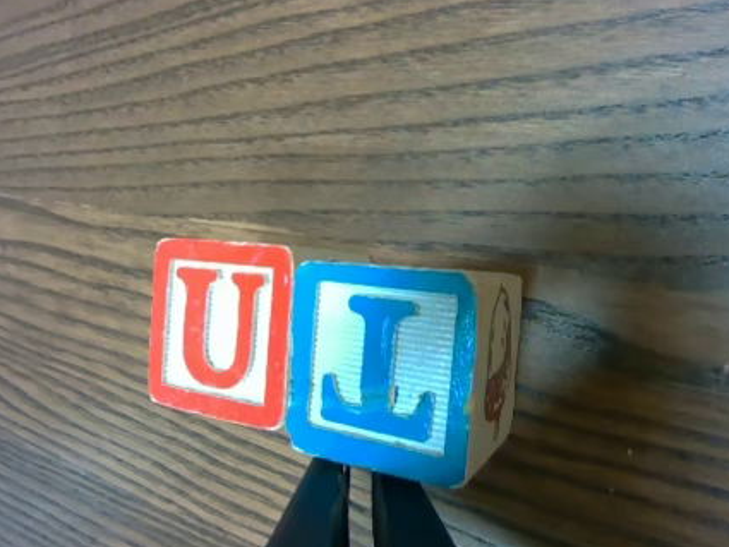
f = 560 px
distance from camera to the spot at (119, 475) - 14.8 cm.
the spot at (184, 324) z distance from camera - 9.9 cm.
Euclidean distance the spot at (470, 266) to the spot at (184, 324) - 5.4 cm.
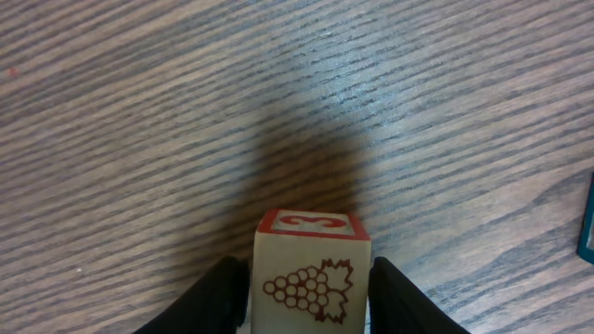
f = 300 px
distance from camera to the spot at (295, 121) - 10.2 cm.
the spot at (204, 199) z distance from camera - 10.6 cm.
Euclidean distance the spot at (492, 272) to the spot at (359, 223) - 5.2 cm.
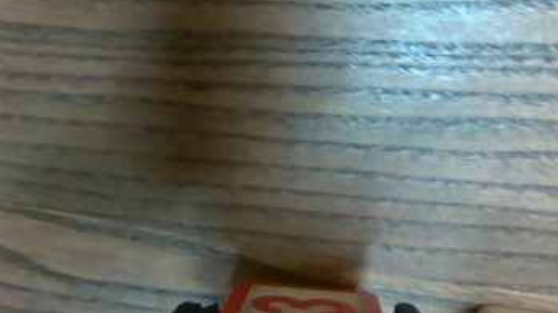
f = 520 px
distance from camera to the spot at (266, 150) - 11.2 cm.
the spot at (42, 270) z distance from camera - 11.7 cm.
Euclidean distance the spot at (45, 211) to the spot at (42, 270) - 1.4 cm.
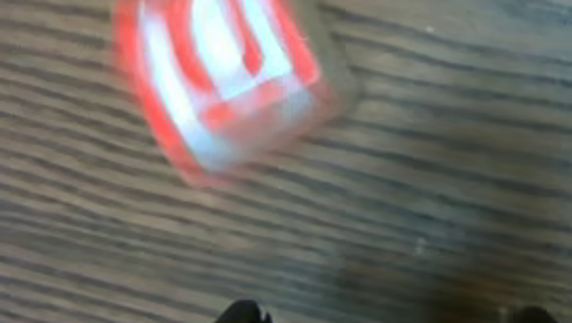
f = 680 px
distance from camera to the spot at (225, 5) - 15.2 cm.
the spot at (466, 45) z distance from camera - 13.4 cm.
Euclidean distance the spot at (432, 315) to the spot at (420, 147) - 3.3 cm.
